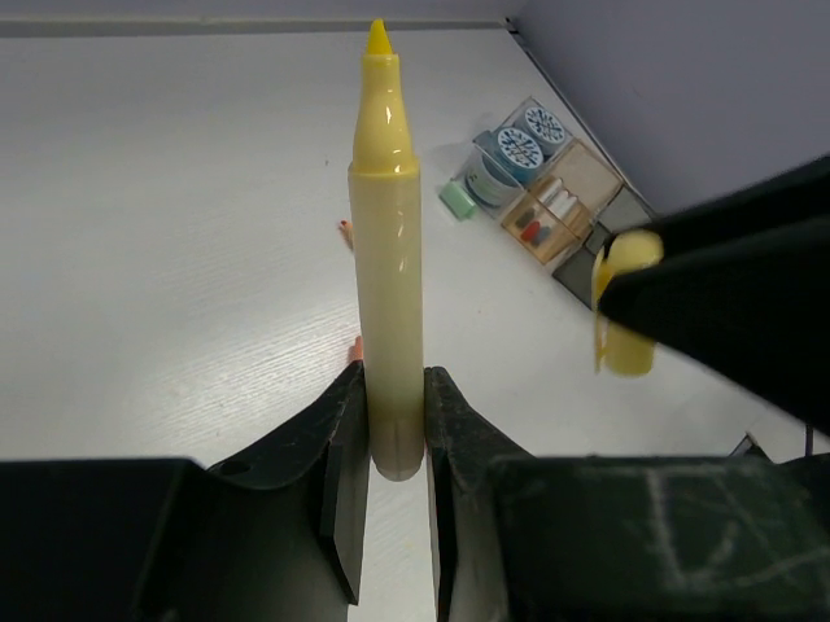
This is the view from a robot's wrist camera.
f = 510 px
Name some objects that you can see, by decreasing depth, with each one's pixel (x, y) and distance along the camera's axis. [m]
- round container: [537, 122]; 0.606 m
- round container: [490, 191]; 0.584 m
- green eraser: [454, 196]; 0.576 m
- round container: [516, 152]; 0.563 m
- clear plastic organizer: [529, 172]; 0.562 m
- orange marker: [346, 227]; 0.503 m

